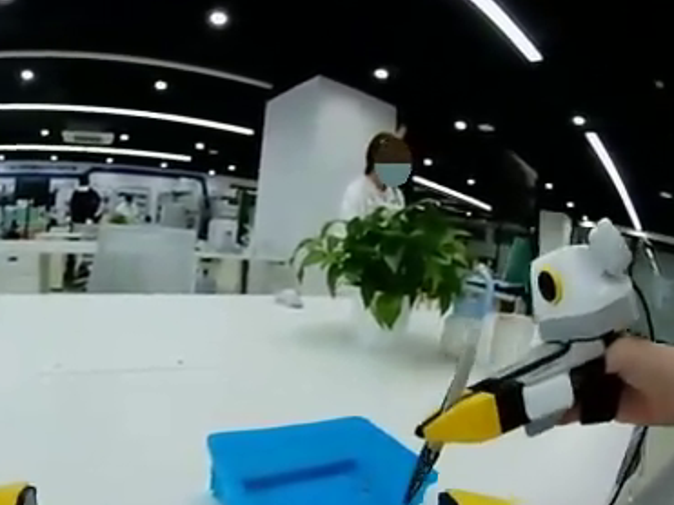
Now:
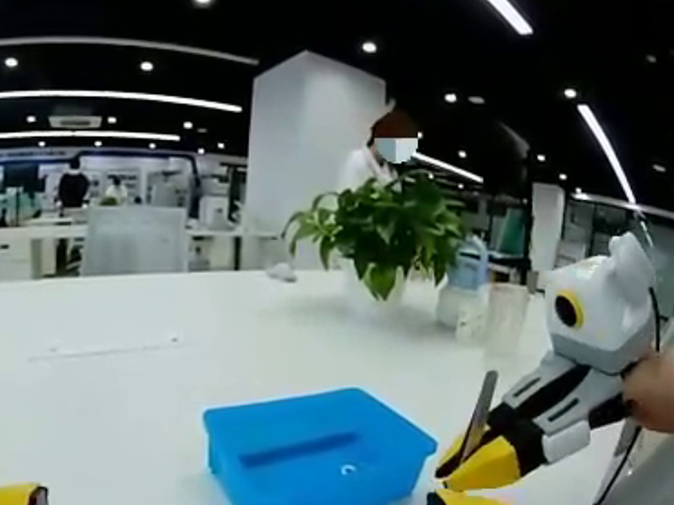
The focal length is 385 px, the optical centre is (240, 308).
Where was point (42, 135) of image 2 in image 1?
[55, 149]
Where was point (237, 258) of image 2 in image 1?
[244, 282]
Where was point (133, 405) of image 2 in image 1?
[137, 426]
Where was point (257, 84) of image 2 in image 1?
[269, 107]
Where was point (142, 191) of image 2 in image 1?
[152, 210]
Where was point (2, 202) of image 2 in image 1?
[12, 213]
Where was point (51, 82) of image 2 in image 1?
[65, 97]
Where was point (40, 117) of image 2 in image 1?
[54, 131]
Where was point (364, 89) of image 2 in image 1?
[375, 116]
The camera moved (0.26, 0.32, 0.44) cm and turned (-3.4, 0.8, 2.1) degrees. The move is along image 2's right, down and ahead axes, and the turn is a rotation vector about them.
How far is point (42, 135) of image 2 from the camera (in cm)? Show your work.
Match in image 1: (55, 149)
Lens distortion: too large to triangulate
Estimated depth ≈ 439.5 cm
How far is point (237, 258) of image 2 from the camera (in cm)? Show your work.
Match in image 1: (244, 282)
Lens distortion: small
Without the rotation = (244, 282) rotated by (3.4, -0.8, -2.1) degrees = (237, 259)
Parallax in y = 259 - 258 = 1 px, too small to triangulate
Estimated depth ≈ 359.1 cm
